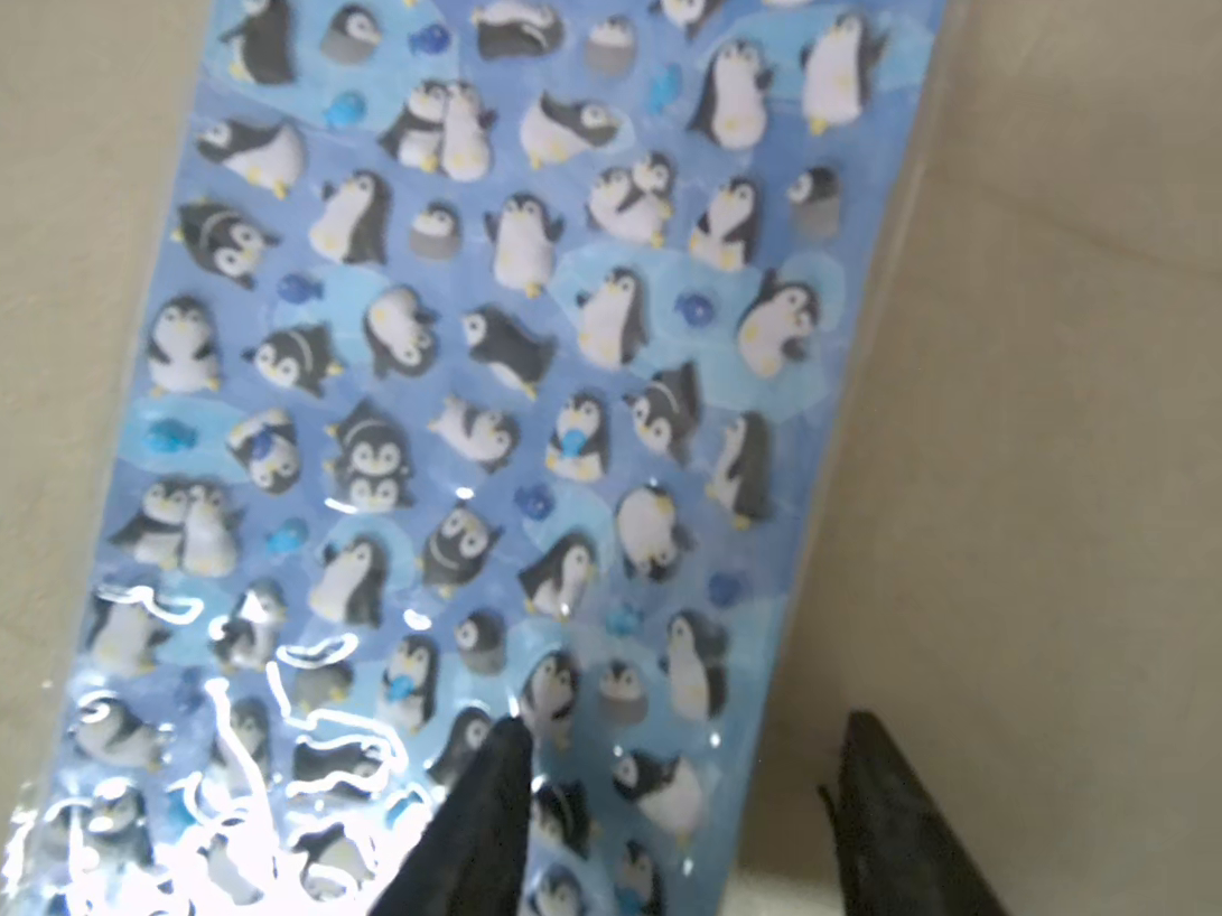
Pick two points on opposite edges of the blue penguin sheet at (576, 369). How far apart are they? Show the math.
Real size ≈ 9.7 cm
Endpoints: (156, 267), (831, 431)
Apparent size = √((831 - 156)² + (431 - 267)²) = 695 px
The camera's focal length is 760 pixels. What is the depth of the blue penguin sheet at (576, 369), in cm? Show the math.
Distance from the camera = focal length × real size / apparent size = 760 × 9.7 / 695 = 10.6 cm
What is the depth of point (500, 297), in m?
0.100
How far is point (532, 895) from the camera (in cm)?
10.0
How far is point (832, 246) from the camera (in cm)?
9.6
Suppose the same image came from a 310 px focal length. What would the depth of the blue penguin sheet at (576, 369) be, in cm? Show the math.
Distance from the camera = focal length × real size / apparent size = 310 × 9.7 / 695 = 4.3 cm
